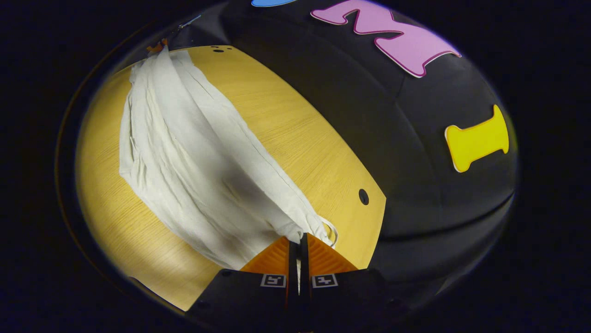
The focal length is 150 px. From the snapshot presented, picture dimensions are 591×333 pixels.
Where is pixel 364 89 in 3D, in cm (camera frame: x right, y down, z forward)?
(18.6, -24.8, 31.8)

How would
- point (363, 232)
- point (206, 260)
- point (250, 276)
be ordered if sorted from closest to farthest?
1. point (250, 276)
2. point (206, 260)
3. point (363, 232)

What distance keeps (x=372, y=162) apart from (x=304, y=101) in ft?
1.11

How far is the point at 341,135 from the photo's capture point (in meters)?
0.48

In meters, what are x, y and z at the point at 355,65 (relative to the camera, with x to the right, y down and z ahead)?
(0.158, -0.316, 0.276)

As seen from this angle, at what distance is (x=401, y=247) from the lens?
42.7 cm

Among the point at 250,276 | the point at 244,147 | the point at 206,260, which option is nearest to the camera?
the point at 250,276

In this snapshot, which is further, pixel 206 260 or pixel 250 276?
pixel 206 260

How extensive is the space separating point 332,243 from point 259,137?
27.5cm

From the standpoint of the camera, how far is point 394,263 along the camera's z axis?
0.39m

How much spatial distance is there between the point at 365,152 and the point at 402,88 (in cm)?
27.7

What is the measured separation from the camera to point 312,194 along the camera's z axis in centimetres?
29.1

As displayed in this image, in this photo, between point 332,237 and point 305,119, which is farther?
point 305,119

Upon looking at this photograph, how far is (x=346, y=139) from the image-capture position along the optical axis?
48.3 centimetres

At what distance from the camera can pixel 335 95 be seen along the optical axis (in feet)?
1.27

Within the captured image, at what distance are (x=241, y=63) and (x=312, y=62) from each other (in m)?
0.27

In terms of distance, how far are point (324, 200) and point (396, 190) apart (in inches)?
14.44

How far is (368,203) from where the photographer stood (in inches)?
16.32

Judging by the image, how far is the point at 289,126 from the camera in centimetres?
35.2

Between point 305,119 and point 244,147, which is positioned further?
point 305,119

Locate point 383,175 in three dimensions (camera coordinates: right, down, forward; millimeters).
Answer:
(317, 20, 469)

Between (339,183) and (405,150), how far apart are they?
0.804ft

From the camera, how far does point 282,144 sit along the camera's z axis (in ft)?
1.01
